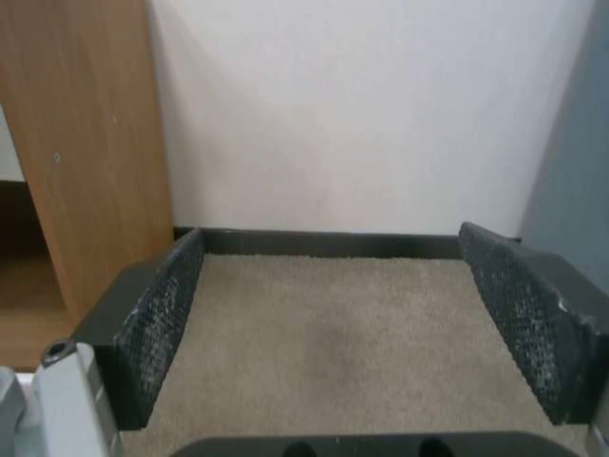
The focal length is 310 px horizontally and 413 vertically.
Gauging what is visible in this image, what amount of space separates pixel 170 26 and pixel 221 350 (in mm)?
459

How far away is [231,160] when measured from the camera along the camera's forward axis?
0.673m

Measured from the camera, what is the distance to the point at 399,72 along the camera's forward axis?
24.56 inches

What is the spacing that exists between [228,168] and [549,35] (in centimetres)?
69.3

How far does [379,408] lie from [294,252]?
1.135 feet

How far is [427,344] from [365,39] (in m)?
0.462

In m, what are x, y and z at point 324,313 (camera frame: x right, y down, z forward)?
(0.039, 0.132, 0.634)

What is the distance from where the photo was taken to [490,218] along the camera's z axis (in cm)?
76.6

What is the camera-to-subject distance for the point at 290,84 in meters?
0.621

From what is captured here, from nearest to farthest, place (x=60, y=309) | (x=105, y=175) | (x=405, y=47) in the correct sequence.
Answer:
(x=105, y=175)
(x=60, y=309)
(x=405, y=47)

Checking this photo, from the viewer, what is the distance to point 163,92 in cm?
61.3

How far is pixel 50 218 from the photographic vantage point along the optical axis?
345 millimetres

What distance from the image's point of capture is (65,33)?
36.1 centimetres

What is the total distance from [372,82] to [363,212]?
225mm

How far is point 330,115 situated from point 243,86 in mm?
185

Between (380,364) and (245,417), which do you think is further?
(380,364)

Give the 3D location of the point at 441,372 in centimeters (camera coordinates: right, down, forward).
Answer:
(24.7, 19.7, 55.2)

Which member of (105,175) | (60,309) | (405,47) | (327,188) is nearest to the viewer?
(105,175)

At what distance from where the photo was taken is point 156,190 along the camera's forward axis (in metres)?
0.616

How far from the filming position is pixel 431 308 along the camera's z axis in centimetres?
66.3

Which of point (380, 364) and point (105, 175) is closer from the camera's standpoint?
point (105, 175)

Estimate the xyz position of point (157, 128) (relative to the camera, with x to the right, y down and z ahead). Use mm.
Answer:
(-295, -148, 612)

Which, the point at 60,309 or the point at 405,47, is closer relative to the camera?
the point at 60,309
